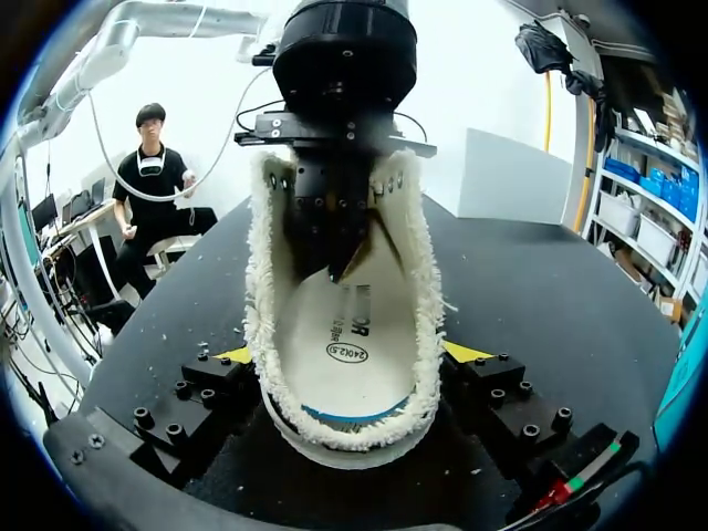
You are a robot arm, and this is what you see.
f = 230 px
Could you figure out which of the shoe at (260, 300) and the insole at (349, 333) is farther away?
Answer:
insole
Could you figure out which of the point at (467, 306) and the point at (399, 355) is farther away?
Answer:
point at (467, 306)
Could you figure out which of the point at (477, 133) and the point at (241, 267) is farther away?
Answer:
point at (477, 133)
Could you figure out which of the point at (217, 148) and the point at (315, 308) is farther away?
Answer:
point at (217, 148)
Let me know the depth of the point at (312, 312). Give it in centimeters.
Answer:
12.0
